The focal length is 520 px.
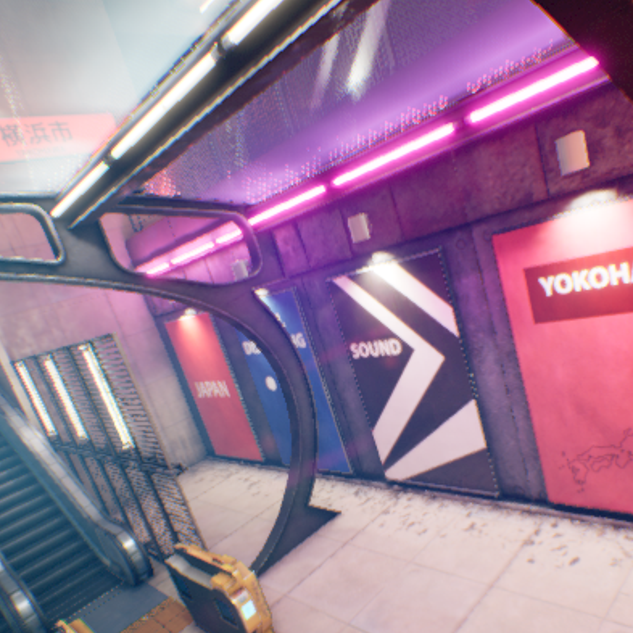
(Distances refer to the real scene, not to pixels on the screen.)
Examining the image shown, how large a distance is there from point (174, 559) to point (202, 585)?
0.97m

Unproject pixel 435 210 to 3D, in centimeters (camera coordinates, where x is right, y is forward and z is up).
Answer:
(183, 808, 153)

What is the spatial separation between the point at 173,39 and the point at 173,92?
16.1m

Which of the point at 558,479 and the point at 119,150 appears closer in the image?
the point at 119,150

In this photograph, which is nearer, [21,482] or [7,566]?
[7,566]

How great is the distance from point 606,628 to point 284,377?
6.39 m

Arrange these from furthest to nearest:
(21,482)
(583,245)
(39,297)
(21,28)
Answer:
(21,28)
(39,297)
(21,482)
(583,245)

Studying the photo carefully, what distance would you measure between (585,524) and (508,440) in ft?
5.60

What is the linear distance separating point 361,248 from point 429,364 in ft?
7.77

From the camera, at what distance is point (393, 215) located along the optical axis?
8.67 m

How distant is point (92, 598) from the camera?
32.3 ft

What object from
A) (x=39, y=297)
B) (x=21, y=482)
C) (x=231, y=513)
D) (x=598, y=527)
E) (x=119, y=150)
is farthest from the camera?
(x=39, y=297)

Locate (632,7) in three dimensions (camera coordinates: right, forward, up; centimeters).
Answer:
(138, 242, 131)

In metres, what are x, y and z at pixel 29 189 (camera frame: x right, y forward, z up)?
(-7.53, 14.67, 3.18)

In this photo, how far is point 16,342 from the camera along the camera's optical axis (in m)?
13.8

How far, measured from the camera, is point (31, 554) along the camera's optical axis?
1100 cm

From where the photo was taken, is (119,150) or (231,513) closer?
(119,150)

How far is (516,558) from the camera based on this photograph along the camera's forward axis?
7107 mm

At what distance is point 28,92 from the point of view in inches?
594

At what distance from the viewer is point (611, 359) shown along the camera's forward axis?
6.61 metres

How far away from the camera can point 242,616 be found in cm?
640

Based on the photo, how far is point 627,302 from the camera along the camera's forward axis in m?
6.32

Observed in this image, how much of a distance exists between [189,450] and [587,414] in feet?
41.2
